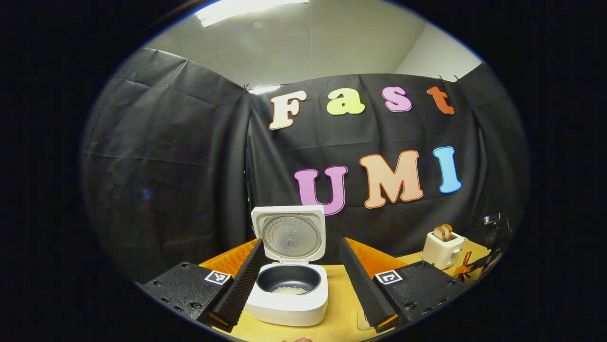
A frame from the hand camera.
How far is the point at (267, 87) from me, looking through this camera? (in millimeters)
1103 mm

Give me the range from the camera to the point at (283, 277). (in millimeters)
414 mm

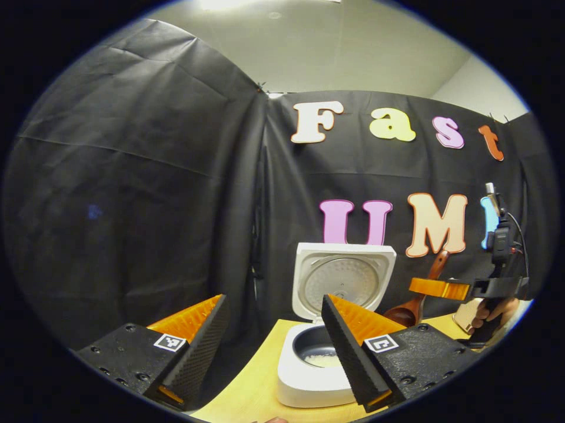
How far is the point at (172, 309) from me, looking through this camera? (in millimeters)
398 mm

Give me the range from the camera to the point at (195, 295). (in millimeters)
494 mm

